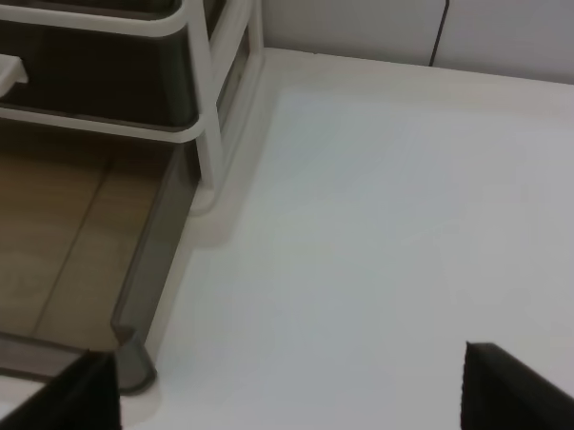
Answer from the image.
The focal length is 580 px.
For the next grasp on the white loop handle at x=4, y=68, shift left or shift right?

Left.

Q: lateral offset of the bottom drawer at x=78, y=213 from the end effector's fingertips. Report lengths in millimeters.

Left: 155 mm.

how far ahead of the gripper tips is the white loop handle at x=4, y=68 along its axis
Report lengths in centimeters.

Approximately 28.1 cm.

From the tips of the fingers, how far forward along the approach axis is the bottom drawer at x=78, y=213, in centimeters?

Approximately 35.8 cm.

